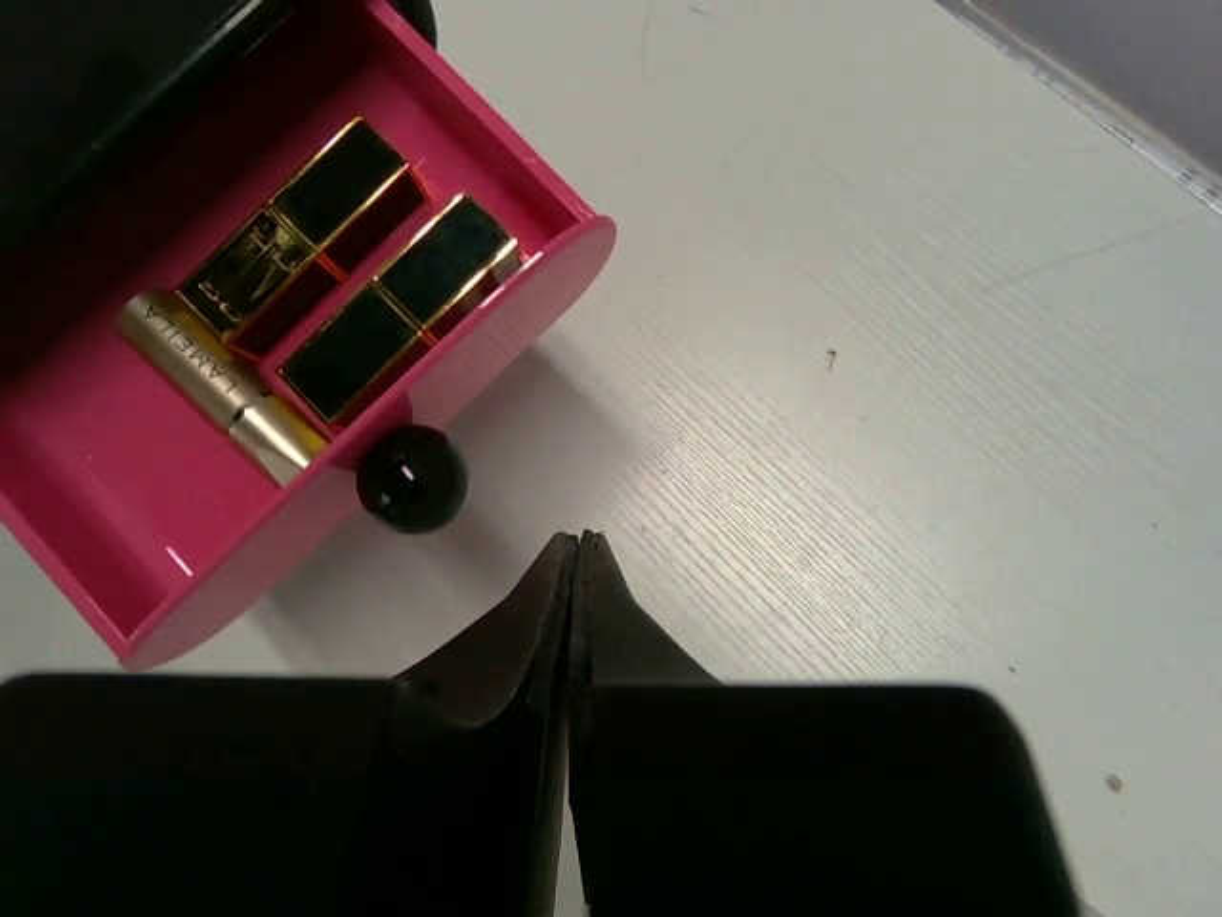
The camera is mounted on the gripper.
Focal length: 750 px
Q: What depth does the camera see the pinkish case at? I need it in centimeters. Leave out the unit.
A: 21.9
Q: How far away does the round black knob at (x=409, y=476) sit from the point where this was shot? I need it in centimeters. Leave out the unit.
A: 19.6
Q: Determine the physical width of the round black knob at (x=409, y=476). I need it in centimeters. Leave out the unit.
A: 2.8
